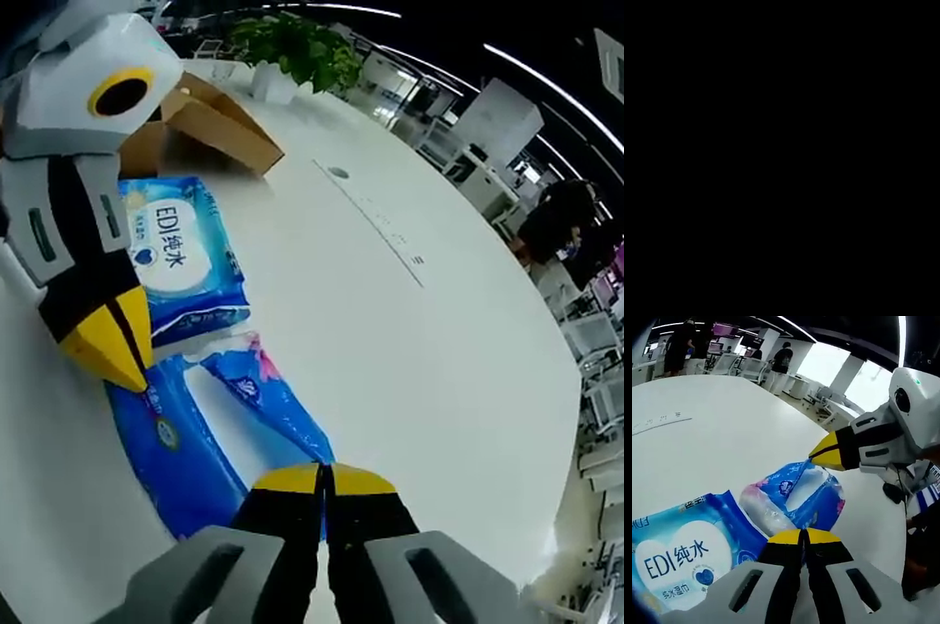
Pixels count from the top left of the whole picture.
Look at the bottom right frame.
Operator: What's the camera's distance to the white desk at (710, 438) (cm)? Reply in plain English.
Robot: The z-distance from the camera to the white desk at (710, 438) is 22.8 cm.
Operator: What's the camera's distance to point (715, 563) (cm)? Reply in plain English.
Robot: The z-distance from the camera to point (715, 563) is 7.8 cm.
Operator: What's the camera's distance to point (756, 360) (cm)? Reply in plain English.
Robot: The z-distance from the camera to point (756, 360) is 204.4 cm.
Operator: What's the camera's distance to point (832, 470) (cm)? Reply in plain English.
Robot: The z-distance from the camera to point (832, 470) is 30.5 cm.
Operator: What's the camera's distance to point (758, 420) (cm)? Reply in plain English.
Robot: The z-distance from the camera to point (758, 420) is 34.9 cm.
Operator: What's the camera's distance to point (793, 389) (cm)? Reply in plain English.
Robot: The z-distance from the camera to point (793, 389) is 402.6 cm.
